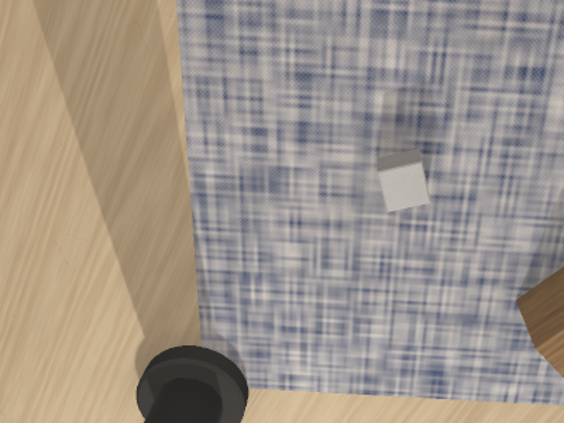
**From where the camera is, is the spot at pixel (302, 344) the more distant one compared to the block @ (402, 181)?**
Yes

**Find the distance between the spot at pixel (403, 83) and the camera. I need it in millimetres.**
403 millimetres

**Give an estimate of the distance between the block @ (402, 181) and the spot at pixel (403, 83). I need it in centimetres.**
6.5 centimetres

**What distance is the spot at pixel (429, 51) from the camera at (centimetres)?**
39.3 centimetres

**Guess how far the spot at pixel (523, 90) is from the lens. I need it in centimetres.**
39.3 centimetres

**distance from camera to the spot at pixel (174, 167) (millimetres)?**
450 millimetres

